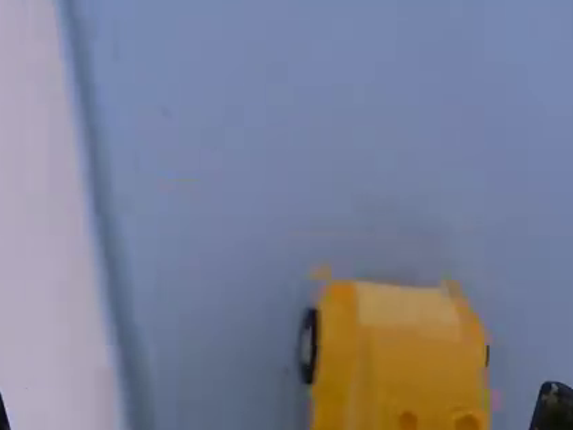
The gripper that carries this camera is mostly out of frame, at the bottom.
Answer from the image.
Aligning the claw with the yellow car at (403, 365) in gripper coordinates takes 35 mm to the right and 23 mm down.
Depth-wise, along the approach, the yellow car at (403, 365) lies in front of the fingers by 40 mm.
